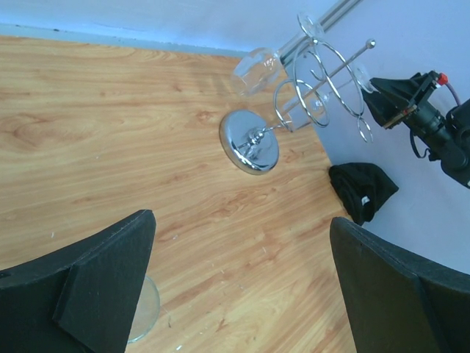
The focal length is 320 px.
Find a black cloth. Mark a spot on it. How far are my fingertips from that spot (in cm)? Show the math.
Where the fingertips would meet: pixel (240, 219), depth ≈ 14.9 cm
Black cloth: pixel (364, 190), depth ≈ 78.1 cm
Forward = object depth − fingertip depth = 78.1 − 14.9 = 63.2 cm
Right of the fingertips ≈ 30.3 cm
Down from the fingertips ≈ 0.7 cm
Straight-line distance = √(forward² + right² + down²) = √(63.2² + 30.3² + 0.7²) = 70.1 cm
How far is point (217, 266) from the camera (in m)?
0.511
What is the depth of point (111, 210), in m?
0.439
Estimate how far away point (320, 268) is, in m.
0.663
